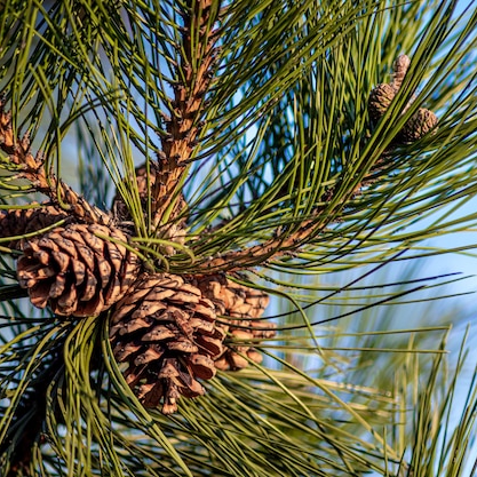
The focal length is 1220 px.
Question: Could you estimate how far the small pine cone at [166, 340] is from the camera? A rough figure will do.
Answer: roughly 54 centimetres

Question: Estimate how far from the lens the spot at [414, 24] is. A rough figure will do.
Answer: roughly 66 centimetres

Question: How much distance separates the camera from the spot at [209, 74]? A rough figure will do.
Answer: roughly 54 centimetres

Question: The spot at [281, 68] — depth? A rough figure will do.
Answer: roughly 53 centimetres

